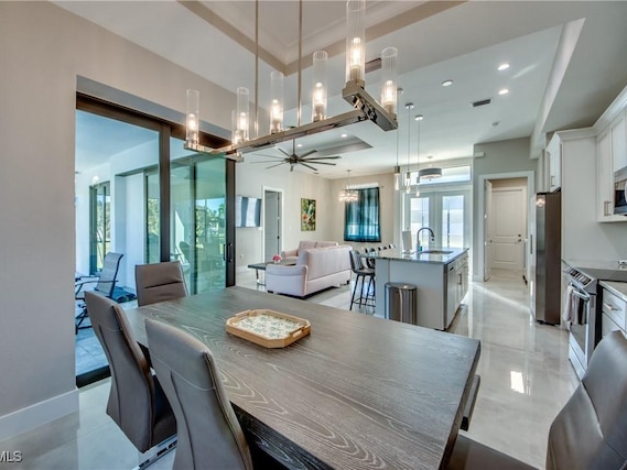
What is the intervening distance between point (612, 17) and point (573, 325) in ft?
7.93

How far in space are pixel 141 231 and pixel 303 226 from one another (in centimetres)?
597

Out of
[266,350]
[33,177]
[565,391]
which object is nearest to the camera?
[266,350]

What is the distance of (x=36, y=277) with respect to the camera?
5.83 feet

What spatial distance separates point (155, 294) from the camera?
225 cm

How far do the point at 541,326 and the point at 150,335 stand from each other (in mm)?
4642

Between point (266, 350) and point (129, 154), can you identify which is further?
point (129, 154)

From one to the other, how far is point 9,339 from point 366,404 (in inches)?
87.4

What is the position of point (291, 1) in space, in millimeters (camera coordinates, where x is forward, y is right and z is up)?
(2177, -177, 1801)

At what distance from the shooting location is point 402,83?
3.56 meters

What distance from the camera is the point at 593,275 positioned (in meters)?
2.43

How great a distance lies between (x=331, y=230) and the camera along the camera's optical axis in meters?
10.4

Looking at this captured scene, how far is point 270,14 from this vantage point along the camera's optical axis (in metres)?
2.30

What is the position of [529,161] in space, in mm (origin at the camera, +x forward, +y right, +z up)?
(6015, 4369, 1502)

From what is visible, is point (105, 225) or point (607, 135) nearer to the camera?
point (607, 135)

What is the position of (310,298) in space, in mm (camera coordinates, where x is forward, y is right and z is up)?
(5109, -76, -1152)

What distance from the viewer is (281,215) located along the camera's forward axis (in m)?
8.33

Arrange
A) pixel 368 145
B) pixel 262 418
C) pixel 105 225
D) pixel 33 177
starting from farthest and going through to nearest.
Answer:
1. pixel 368 145
2. pixel 105 225
3. pixel 33 177
4. pixel 262 418

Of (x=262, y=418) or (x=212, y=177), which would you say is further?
(x=212, y=177)

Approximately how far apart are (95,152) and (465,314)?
626cm

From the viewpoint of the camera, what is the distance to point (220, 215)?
11.8ft

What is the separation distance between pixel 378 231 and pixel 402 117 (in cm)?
493

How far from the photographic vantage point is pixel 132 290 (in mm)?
4282
